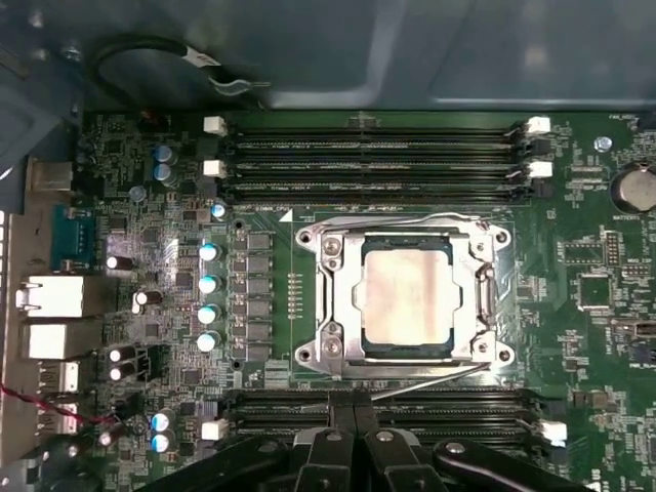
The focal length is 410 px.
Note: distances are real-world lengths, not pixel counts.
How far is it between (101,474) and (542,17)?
0.847ft

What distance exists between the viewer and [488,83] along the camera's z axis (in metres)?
0.177

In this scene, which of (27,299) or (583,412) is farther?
(583,412)

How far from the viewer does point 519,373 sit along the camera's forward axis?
0.191m

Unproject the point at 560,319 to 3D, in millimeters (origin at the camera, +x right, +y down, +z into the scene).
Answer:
(112, 33, 193)

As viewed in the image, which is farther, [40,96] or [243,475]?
[40,96]

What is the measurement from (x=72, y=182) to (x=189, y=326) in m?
0.081

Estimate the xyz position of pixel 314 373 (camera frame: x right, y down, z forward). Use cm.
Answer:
(-0.6, 5.8, 19.1)

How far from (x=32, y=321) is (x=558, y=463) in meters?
0.226

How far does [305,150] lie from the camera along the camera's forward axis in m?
0.195

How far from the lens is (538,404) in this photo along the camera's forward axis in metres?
0.175

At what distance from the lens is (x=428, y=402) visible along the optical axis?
187 mm

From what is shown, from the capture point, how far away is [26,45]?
0.130 metres

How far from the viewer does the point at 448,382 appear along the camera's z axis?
188 mm

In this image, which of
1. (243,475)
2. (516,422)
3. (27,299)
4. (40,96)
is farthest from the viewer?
(516,422)

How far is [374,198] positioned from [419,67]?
0.197 feet

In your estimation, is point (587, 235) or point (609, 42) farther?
point (587, 235)

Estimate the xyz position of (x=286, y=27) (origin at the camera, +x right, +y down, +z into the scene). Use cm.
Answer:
(-1.4, -7.9, 14.2)

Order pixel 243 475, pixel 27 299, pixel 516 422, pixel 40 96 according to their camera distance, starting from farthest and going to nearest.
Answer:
pixel 516 422, pixel 27 299, pixel 40 96, pixel 243 475

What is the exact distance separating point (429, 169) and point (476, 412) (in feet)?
0.380

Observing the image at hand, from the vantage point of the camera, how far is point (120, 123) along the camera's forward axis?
0.199 m

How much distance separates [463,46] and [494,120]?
0.059 m

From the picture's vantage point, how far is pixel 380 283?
0.186 meters
